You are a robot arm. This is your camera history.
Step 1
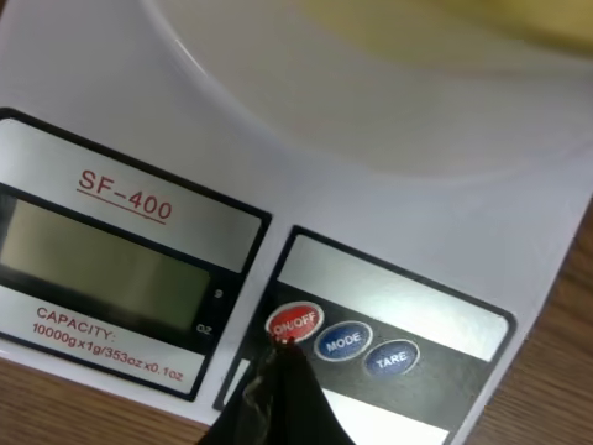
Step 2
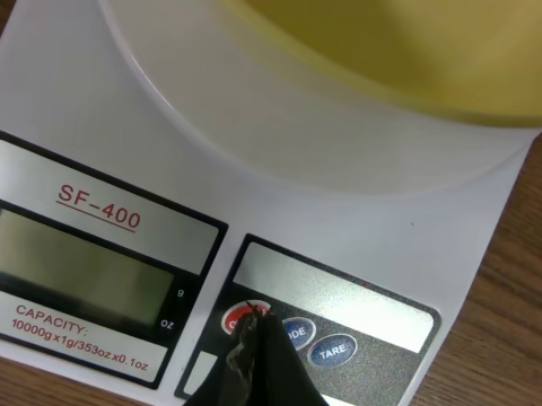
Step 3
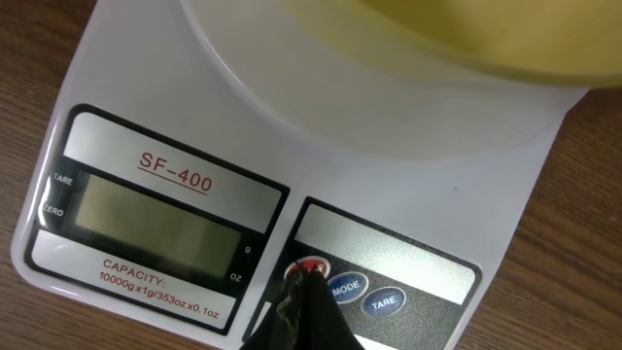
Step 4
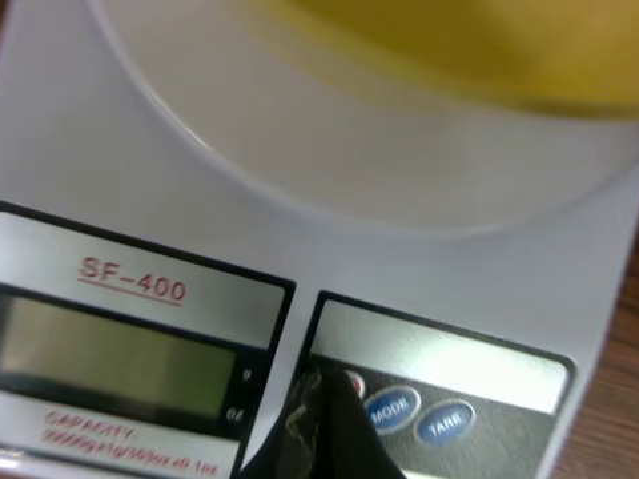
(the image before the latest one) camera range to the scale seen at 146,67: 92 mm.
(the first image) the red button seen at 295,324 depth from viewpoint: 105 mm.
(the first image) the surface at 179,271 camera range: 100 mm.
